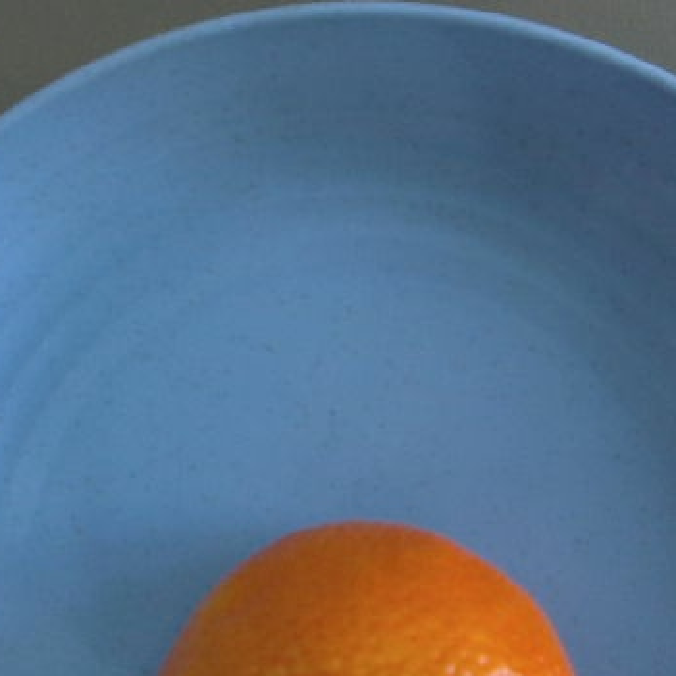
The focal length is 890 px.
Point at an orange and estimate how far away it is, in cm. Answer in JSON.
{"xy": [351, 613], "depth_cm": 12.5}
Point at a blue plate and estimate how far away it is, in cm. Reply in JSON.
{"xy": [445, 270], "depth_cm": 17.9}
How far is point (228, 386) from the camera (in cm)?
18.4
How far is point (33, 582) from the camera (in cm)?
18.6
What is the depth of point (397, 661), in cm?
12.0
